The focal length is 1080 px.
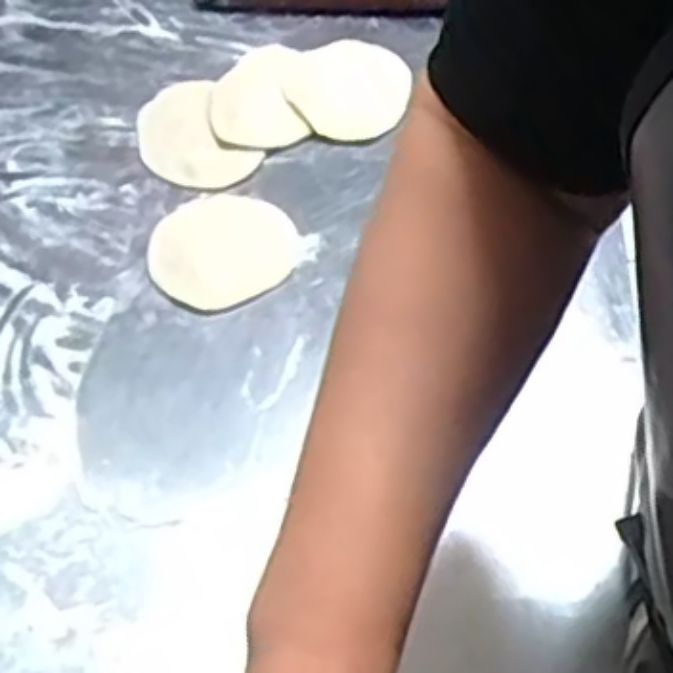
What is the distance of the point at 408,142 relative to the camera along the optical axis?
0.408 m

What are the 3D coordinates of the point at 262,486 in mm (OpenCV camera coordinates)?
(-44, 92, 675)

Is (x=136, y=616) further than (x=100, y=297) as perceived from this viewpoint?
No

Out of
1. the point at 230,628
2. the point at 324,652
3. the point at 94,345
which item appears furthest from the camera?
the point at 94,345

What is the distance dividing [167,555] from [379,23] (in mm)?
454

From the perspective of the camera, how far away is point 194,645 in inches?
24.76

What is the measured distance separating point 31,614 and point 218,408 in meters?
0.161

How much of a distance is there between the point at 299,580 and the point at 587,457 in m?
0.426

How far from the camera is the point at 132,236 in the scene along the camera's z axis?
2.572 ft

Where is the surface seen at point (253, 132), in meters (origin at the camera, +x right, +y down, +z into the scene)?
(-0.059, -0.148, 0.796)

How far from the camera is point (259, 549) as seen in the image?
65.8 centimetres

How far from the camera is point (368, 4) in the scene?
0.869 metres

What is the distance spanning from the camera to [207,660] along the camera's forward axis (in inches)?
24.52

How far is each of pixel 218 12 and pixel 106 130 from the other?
140 mm

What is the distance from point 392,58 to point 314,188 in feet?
0.425

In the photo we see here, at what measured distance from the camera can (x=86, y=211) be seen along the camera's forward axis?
794 millimetres

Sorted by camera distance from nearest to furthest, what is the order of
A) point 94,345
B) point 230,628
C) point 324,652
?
point 324,652 → point 230,628 → point 94,345

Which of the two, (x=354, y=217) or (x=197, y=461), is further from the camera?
(x=354, y=217)

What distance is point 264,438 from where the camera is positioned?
27.10 inches

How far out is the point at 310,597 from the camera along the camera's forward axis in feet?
1.200

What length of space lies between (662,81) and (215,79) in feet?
2.108

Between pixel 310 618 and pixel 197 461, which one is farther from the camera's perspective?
pixel 197 461

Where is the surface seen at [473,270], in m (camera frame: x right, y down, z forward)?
(0.051, -0.024, 0.393)
